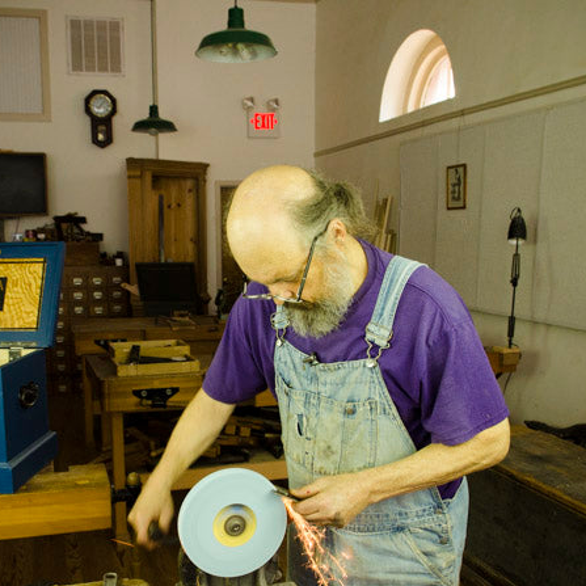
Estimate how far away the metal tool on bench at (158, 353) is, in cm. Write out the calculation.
Edge pixels: (125, 354), (190, 352)
Physical size ≈ 35.3 cm
Size in pixels = √((190 − 125)² + (354 − 352)²) = 65 px
Focal length ≈ 690 px
Distance = focal length × physical size / size in pixels = 690 × 35.3 / 65 = 374.7 cm
